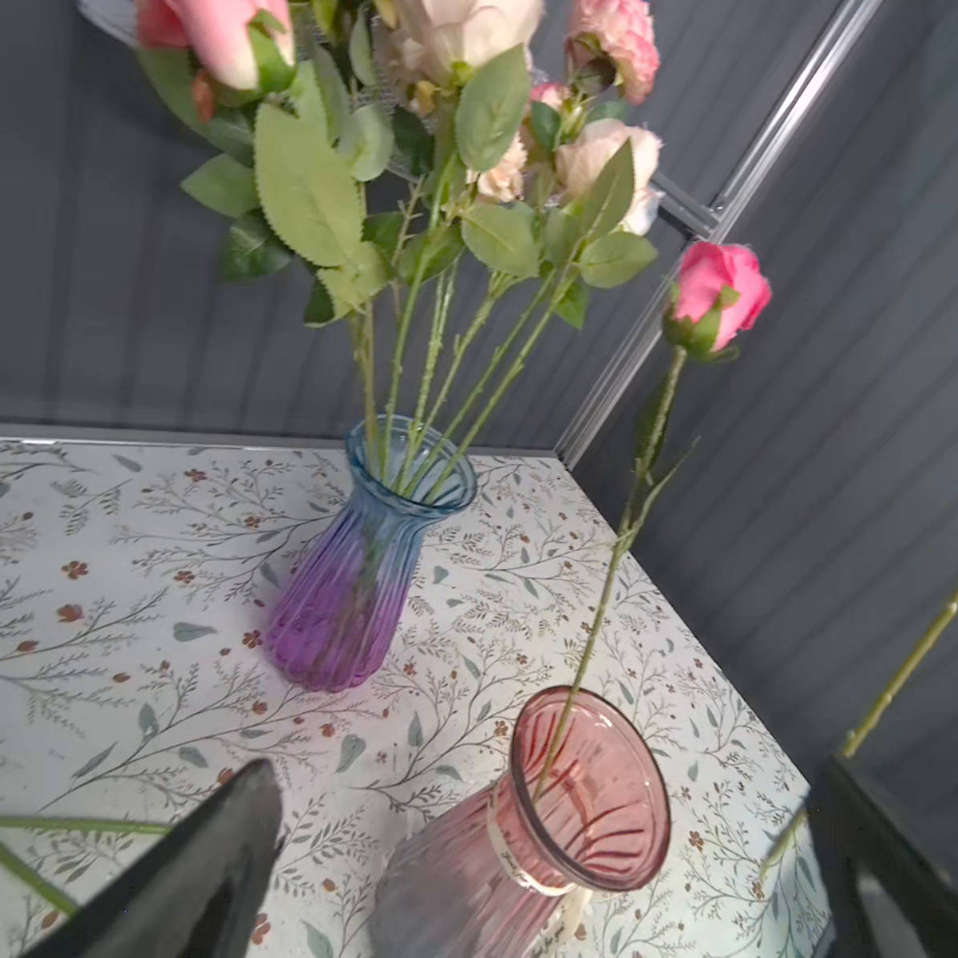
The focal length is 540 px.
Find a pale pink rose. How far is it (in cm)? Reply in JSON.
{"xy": [620, 34], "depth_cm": 37.5}
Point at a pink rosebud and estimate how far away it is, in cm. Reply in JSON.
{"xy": [716, 267], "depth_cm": 29.6}
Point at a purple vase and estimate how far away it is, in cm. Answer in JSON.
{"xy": [338, 610], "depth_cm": 41.7}
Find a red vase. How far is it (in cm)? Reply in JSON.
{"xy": [477, 883], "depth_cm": 30.0}
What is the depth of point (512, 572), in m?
0.714
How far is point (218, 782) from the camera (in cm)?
38.1
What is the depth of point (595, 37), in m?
0.379
